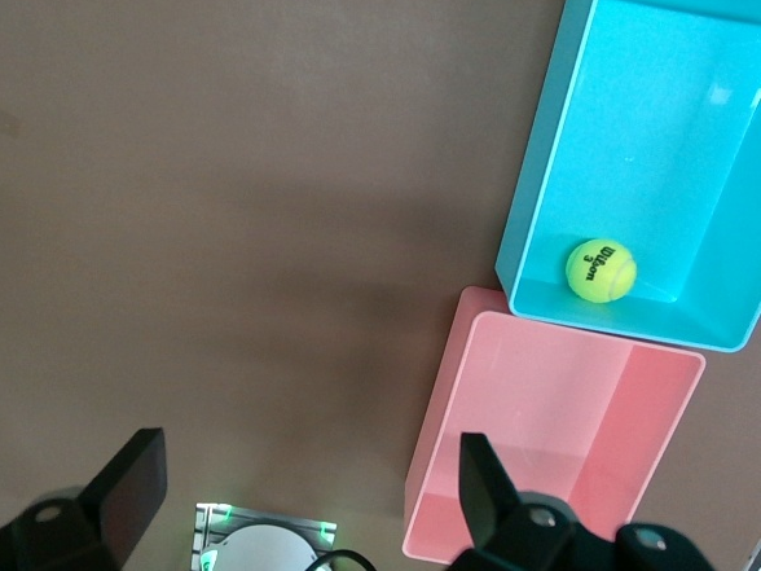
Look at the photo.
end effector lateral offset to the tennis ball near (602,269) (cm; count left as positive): -27.5
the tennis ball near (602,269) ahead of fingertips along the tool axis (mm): 353
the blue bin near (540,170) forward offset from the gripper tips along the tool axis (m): 0.322
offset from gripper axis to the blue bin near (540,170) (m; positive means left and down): -0.194, -0.110
